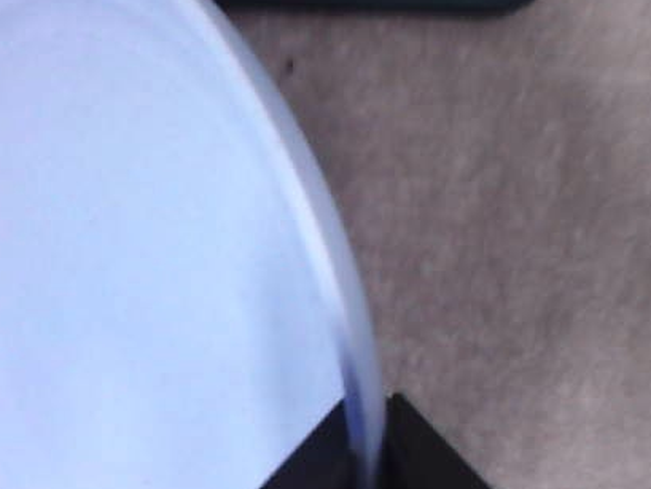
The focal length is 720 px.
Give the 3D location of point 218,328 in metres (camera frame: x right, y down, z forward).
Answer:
(-0.022, 0.017, 0.150)

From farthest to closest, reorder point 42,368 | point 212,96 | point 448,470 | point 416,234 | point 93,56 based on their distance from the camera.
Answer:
point 416,234
point 42,368
point 93,56
point 212,96
point 448,470

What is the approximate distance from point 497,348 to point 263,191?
111 millimetres

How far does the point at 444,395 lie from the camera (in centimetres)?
21.4

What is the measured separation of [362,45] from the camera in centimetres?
24.0

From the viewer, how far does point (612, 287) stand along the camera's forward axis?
20.3 centimetres

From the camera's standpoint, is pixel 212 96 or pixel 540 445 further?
pixel 540 445

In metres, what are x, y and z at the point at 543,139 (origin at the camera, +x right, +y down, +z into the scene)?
(0.066, -0.032, 0.215)

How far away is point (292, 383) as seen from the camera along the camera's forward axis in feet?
0.45

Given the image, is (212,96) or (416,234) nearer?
(212,96)

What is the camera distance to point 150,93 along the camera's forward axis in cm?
14.3

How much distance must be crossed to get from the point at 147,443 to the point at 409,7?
15.3cm

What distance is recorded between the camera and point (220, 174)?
0.446 feet

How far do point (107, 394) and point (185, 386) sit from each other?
33 millimetres

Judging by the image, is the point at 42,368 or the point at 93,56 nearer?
the point at 93,56

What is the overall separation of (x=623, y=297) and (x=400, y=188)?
74mm

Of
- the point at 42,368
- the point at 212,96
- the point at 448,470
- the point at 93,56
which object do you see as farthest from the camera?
the point at 42,368

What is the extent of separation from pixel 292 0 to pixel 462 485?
193mm

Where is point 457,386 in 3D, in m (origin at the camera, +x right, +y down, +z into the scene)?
(0.040, 0.042, 0.213)

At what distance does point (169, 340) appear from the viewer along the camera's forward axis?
0.16 metres

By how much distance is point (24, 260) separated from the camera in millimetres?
194

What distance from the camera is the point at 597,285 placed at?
0.671 ft

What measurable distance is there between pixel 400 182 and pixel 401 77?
35 millimetres
